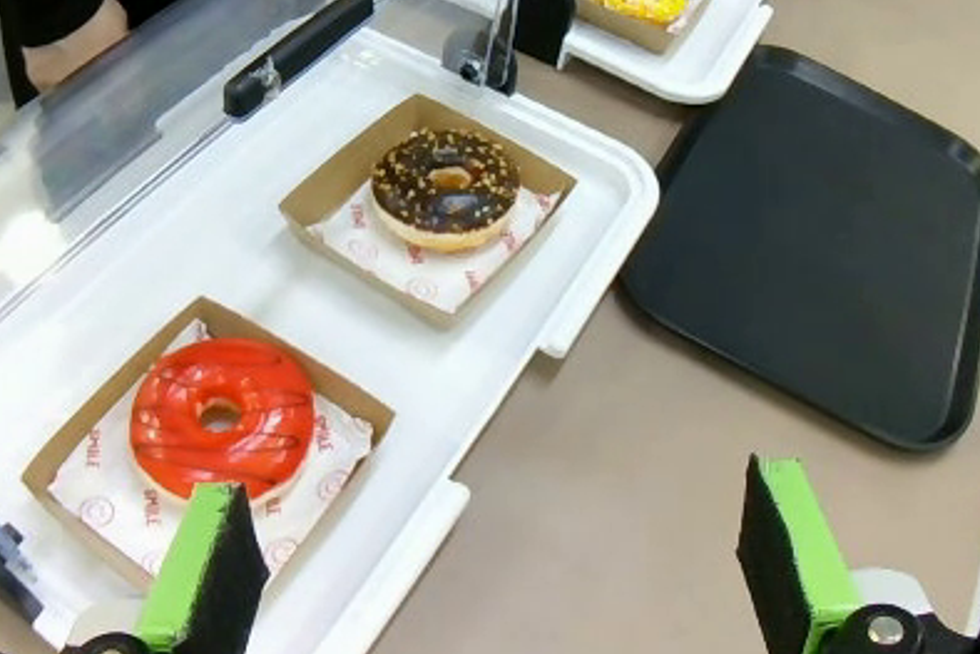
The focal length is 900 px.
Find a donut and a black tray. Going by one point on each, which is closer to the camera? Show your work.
Donut: at (222, 414), depth ≈ 43.8 cm
Black tray: at (819, 239), depth ≈ 60.9 cm
Depths: 43.8 < 60.9
Answer: donut
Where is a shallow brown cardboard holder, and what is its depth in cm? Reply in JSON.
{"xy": [344, 391], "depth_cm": 45.8}
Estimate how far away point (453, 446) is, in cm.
46.3
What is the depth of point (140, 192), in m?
0.318
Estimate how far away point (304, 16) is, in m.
0.397
